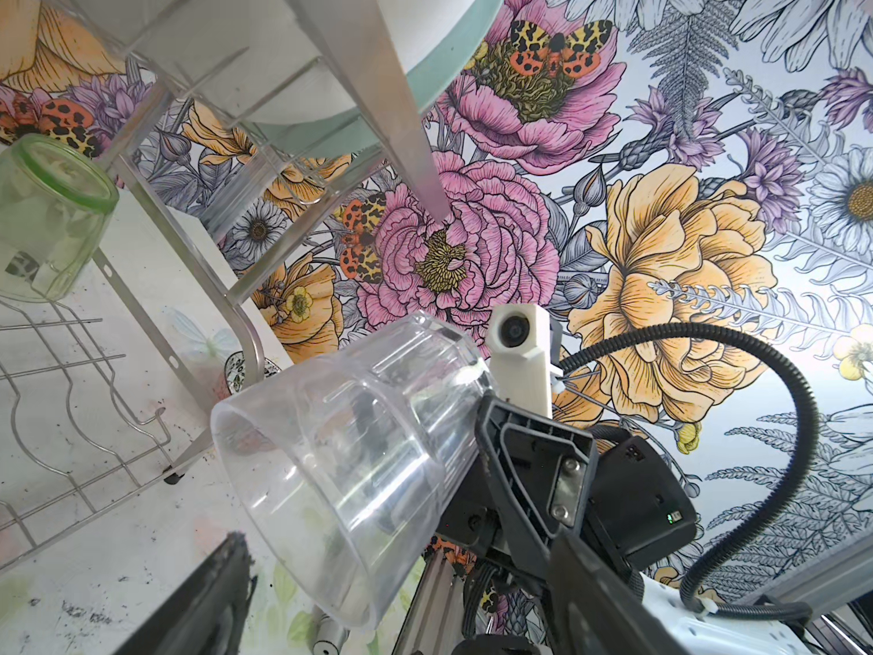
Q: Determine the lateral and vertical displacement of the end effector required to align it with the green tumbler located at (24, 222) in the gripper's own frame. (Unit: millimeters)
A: The gripper should go 247mm left and 34mm up.
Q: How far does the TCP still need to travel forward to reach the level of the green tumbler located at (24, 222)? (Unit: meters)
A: It's 0.204m.
